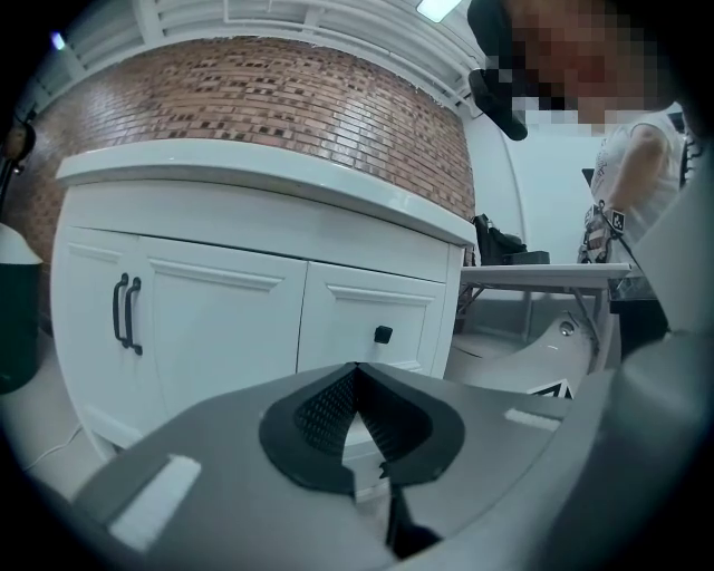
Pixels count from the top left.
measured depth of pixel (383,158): 81.4 cm
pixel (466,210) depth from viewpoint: 111.6 cm
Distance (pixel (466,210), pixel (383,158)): 77.6 cm
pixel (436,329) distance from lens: 33.9 cm
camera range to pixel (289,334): 23.4 cm
